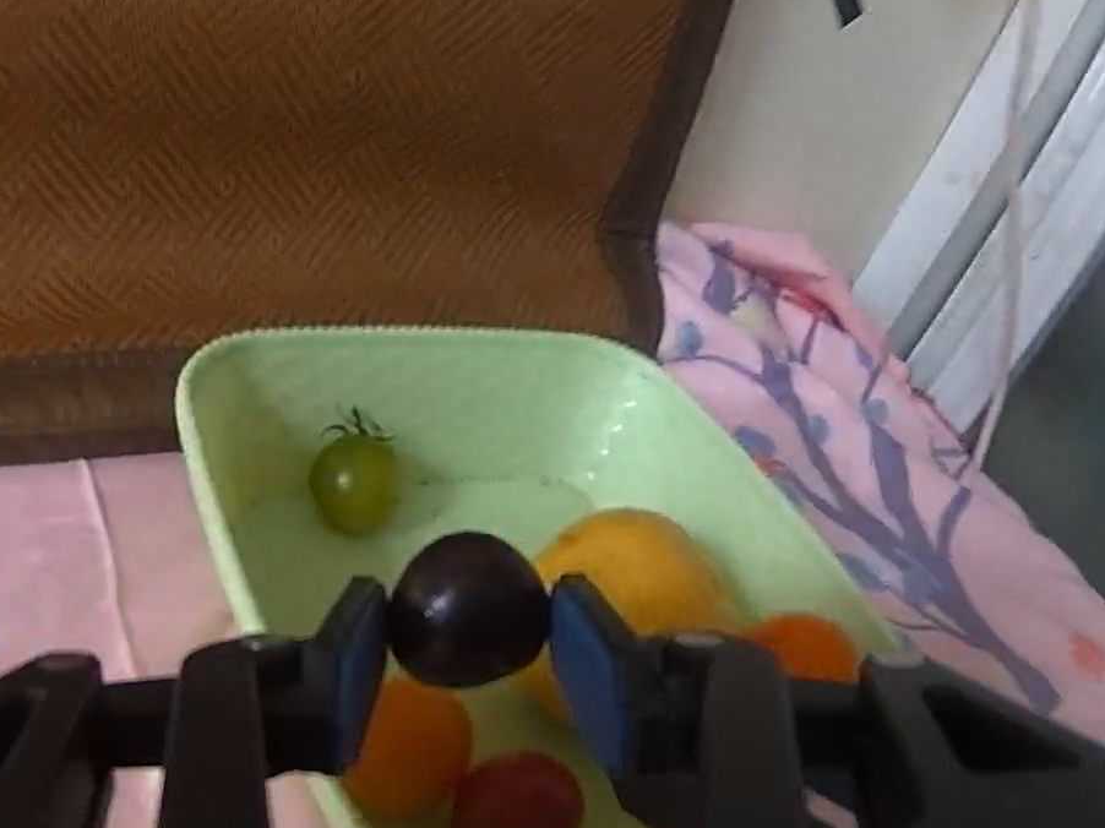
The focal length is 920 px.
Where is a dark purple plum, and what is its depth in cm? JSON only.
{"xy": [468, 605], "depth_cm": 14.3}
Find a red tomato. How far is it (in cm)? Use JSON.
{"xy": [517, 801], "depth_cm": 18.2}
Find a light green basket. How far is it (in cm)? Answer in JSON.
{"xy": [591, 385], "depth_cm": 31.8}
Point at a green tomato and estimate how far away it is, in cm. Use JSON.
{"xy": [352, 483], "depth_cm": 26.2}
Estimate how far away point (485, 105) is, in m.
0.348
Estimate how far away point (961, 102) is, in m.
0.528
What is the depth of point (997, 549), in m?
0.397
